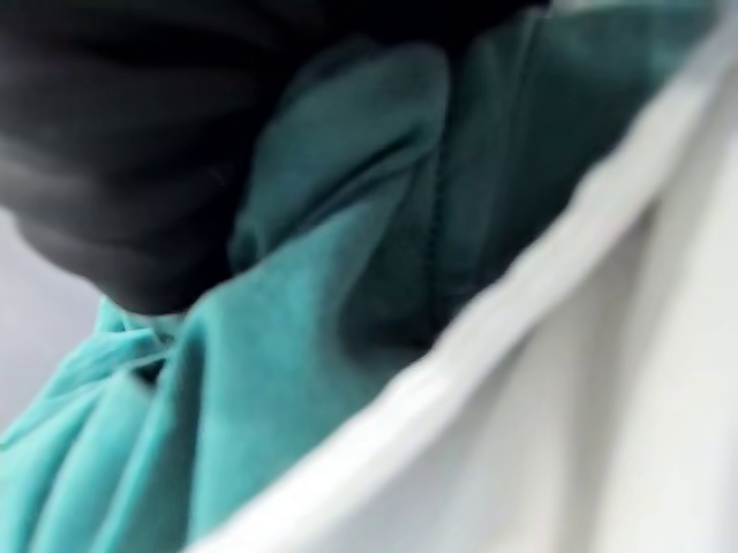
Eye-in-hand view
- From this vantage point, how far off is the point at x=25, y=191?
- 6.4 centimetres from the camera.
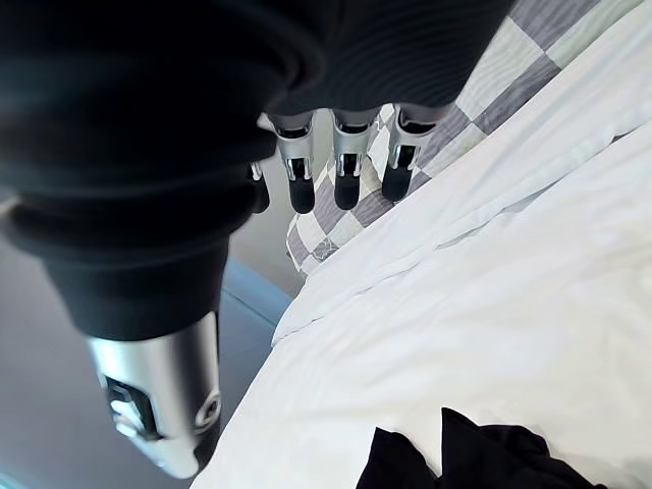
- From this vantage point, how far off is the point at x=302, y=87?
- 6.9 centimetres from the camera.
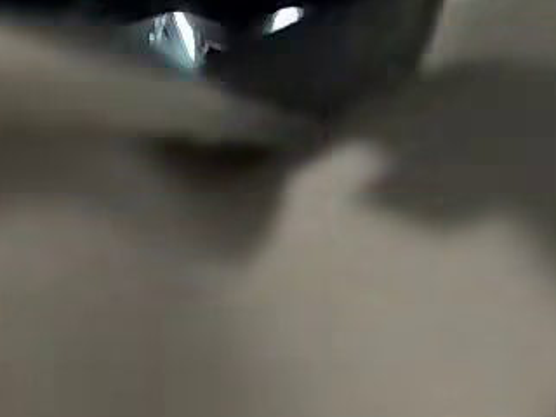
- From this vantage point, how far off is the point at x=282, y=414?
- 4.4 centimetres from the camera.
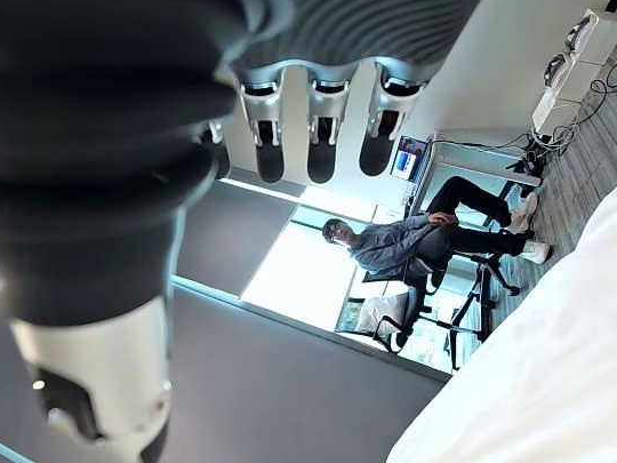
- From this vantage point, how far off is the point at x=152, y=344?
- 7.4 centimetres from the camera.
